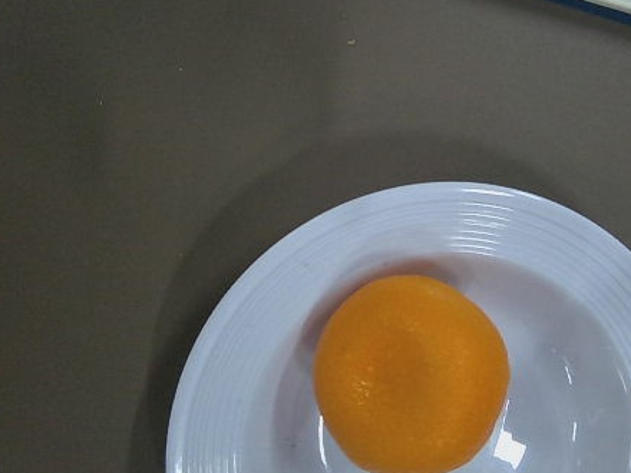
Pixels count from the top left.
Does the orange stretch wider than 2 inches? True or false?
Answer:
true
